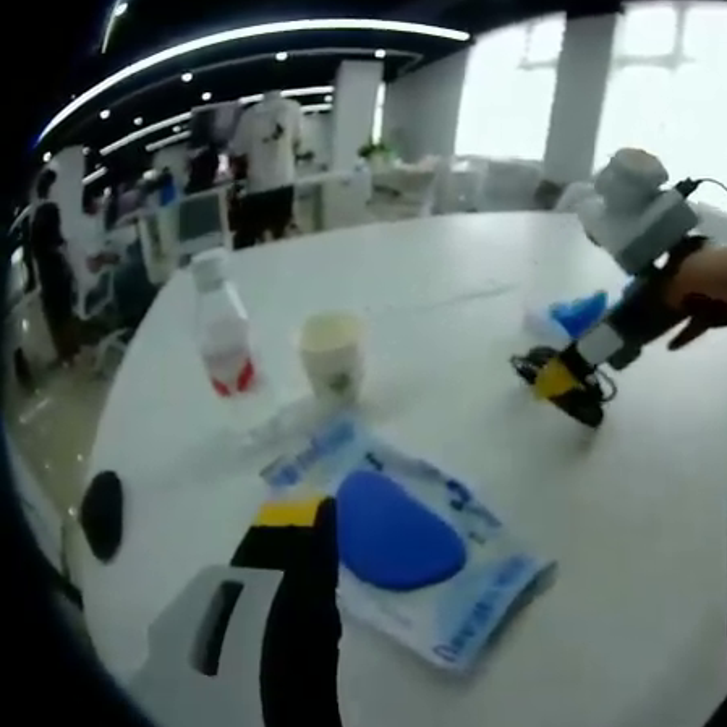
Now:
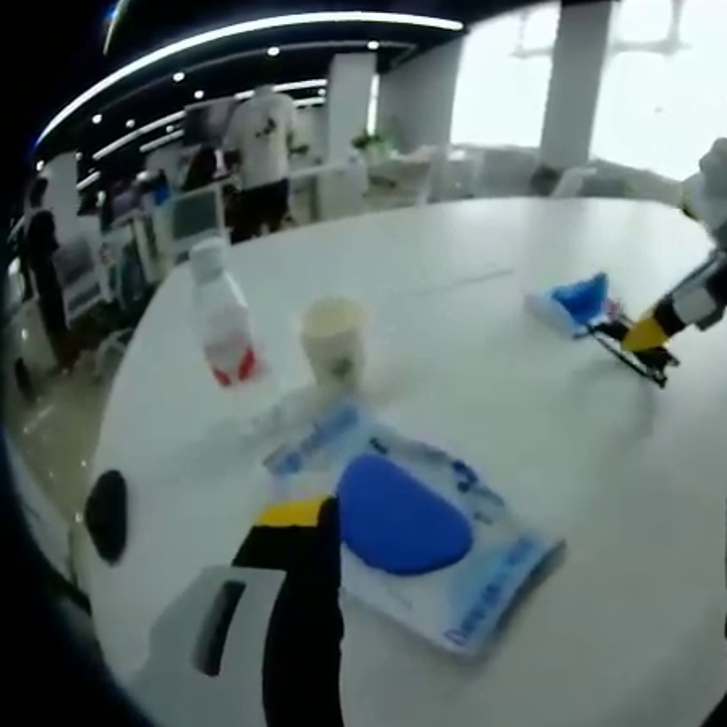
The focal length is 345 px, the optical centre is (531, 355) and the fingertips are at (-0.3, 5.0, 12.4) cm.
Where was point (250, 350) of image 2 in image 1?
[249, 362]
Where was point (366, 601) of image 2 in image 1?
[358, 615]
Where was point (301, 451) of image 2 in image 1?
[297, 465]
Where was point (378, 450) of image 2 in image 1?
[373, 466]
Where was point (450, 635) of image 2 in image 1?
[440, 651]
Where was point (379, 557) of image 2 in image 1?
[373, 571]
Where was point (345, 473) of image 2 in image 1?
[341, 487]
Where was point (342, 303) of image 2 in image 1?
[341, 318]
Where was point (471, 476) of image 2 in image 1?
[465, 495]
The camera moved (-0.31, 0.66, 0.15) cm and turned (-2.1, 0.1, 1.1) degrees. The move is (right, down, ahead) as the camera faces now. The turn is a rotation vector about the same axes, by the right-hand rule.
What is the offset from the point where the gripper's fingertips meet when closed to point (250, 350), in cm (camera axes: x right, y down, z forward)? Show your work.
Match in image 1: (249, 362)
Lens distortion: too large to triangulate
Estimated depth ≈ 20.2 cm
Right of the camera ≈ -21.9 cm
Down from the camera ≈ -0.4 cm
From the fingertips = (right, down, depth) − fingertips = (-21.9, -0.4, 20.2) − (-0.3, 5.0, 12.4) = (-21.6, -5.4, 7.8) cm
Between the fingers? no
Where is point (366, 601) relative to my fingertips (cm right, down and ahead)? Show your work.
Match in image 1: (358, 615)
Lens distortion: too large to triangulate
Estimated depth ≈ 14.4 cm
Right of the camera ≈ -9.5 cm
Down from the camera ≈ 14.3 cm
From the fingertips = (right, down, depth) − fingertips = (-9.5, 14.3, 14.4) − (-0.3, 5.0, 12.4) = (-9.2, 9.3, 2.0) cm
Between the fingers? no
